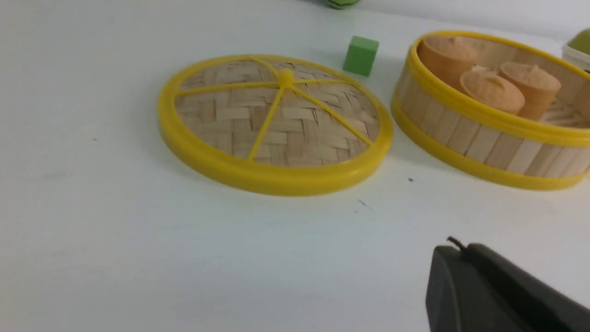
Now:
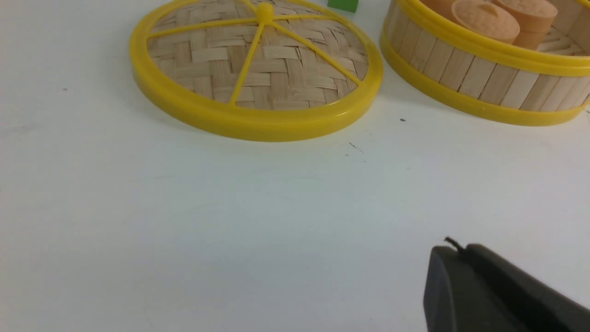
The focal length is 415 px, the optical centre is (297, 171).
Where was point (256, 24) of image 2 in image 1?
[277, 87]
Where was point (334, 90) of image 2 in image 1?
[347, 150]
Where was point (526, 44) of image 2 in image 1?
[531, 114]
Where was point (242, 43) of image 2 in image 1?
[263, 104]
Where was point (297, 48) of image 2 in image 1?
[313, 110]
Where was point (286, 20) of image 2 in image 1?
[305, 84]
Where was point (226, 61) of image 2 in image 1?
[247, 119]
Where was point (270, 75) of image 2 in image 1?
[287, 134]
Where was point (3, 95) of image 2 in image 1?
[39, 142]
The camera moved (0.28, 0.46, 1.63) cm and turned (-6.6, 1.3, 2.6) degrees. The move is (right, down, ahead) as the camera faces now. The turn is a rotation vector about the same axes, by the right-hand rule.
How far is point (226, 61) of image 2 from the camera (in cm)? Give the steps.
In image 1: (247, 119)
Lens distortion: small
Without the rotation = (247, 119) rotated by (6.6, -1.3, -2.6) degrees = (233, 72)
Disparity in y = 72 - 61 = 11 px
Pixels from centre = 72 - 171 = -99 px
Depth = (focal length * move down - pixels from centre * move ahead) / disparity = (415 * 0.46 - (-99) * 1.63) / 11 = (190.9 - (-161.37)) / 11 = 352.27 / 11 = 32.0 cm
